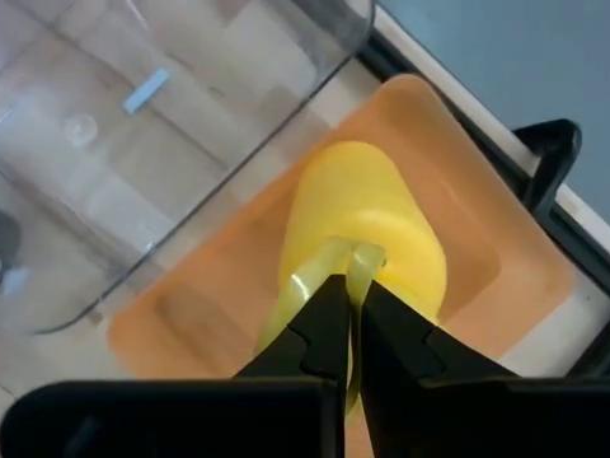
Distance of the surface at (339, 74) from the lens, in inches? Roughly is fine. About 12 inches from the camera.
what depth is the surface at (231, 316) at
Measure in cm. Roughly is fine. Maybe 32 centimeters.
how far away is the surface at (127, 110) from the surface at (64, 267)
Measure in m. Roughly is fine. About 0.13 meters, straight-line.
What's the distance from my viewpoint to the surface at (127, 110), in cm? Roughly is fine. That's 31 centimeters.
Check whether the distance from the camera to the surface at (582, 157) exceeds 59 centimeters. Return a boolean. true
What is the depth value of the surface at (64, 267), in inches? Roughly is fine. The depth is 12 inches.
